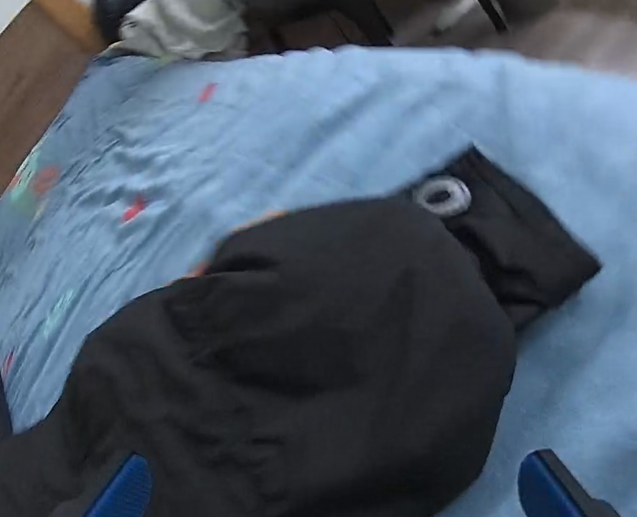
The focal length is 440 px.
Is the distance from the camera to the surface at column 119, row 3 smaller than the distance from the camera to the surface at column 594, row 13?

No

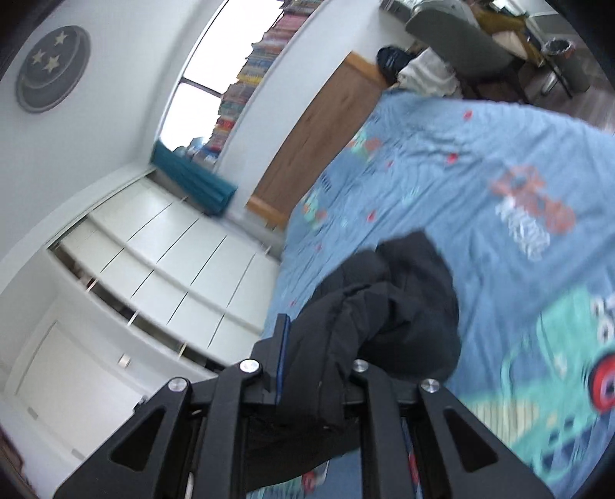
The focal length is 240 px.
Is the distance from the camera to the surface at column 462, row 384 smaller than the distance from the camera to the surface at column 128, row 323?

Yes

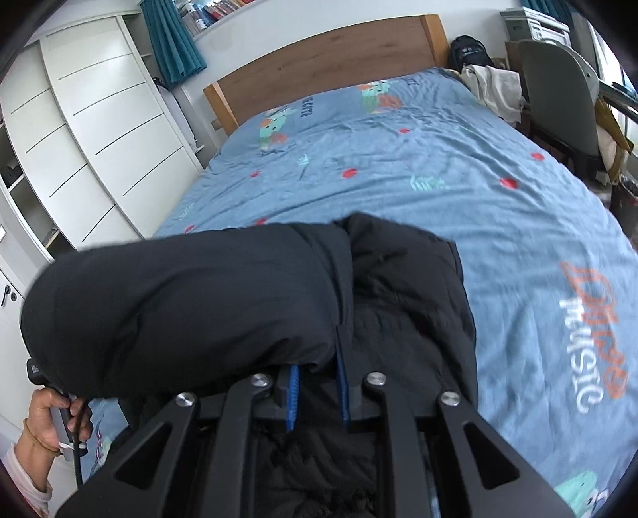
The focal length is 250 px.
Is the distance from the camera to the surface at column 412, row 208 smaller than the distance from the camera to the surface at column 424, row 410?

No

